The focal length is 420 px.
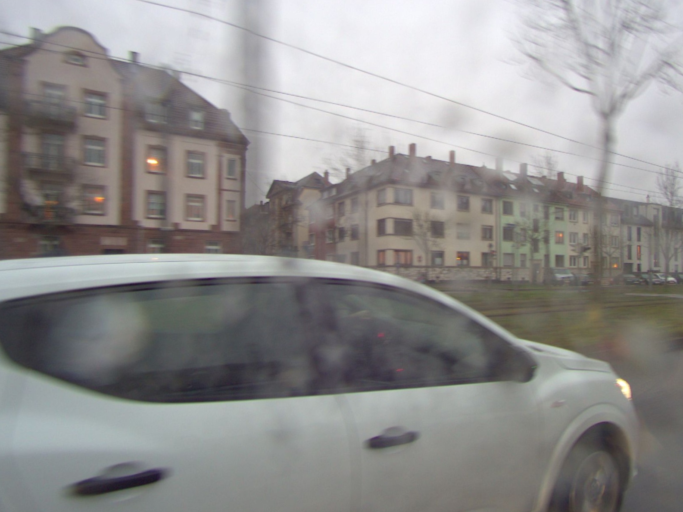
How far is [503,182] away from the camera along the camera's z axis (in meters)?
53.4

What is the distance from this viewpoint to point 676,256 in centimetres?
7000

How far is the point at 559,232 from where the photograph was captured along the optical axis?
56426 millimetres

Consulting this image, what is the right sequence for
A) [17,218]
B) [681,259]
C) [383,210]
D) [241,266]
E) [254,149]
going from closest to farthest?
[241,266] → [254,149] → [17,218] → [383,210] → [681,259]

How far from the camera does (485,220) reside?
164ft

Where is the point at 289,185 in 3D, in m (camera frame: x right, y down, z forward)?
(-3.50, -4.64, 29.54)

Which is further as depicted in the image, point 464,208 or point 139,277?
point 464,208

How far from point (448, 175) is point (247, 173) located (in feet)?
156

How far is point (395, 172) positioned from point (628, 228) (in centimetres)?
4366

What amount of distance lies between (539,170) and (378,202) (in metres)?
22.2

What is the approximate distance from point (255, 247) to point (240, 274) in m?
0.15

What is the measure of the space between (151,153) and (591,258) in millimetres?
33718

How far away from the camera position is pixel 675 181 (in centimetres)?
2982

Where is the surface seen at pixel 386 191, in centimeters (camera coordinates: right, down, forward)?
(475, -643, 4410)

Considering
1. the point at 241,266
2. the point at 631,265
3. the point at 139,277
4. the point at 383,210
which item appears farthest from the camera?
the point at 631,265

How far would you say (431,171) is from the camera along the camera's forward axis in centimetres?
4817

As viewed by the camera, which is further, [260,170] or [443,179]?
[443,179]

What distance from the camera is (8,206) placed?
30186 mm

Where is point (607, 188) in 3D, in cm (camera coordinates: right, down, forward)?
(553, -134, 842)

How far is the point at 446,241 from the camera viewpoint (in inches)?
1859

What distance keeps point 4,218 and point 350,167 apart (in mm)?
25251

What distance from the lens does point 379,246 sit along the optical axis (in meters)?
45.4

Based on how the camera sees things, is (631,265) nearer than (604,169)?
No
